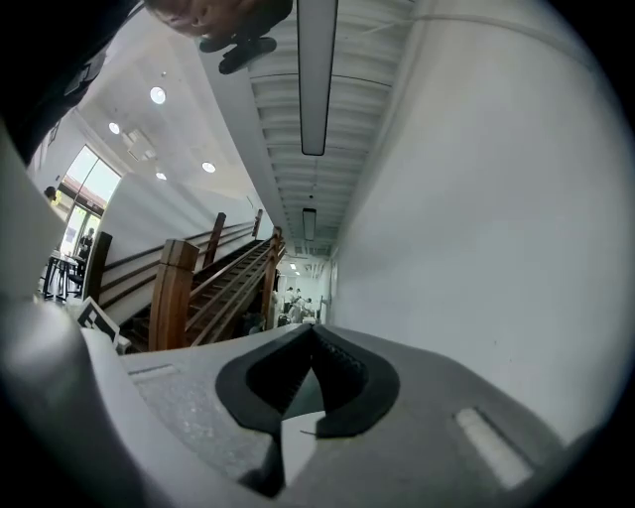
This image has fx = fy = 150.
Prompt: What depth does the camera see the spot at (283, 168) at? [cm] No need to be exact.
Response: 180 centimeters

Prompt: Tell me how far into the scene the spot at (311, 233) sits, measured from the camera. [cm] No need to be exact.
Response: 299 centimeters

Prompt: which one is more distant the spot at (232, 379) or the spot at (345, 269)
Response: the spot at (345, 269)

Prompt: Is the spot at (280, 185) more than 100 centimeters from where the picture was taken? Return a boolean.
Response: true

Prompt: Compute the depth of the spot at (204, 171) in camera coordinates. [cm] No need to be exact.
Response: 233 centimeters

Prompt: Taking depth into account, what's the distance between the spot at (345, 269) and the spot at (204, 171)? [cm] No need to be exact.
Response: 320 centimeters

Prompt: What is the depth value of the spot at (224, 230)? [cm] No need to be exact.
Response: 375 centimeters

